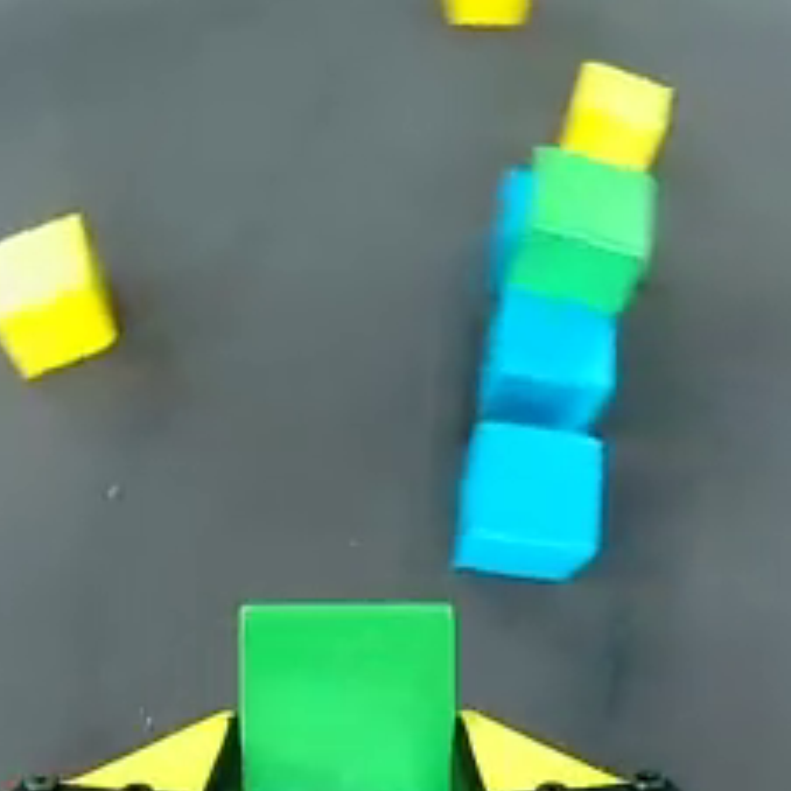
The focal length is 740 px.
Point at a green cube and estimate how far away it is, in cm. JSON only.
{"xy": [344, 701], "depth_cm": 9.8}
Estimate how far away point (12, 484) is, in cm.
19.8
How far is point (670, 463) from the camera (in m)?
0.206
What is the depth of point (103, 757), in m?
0.167
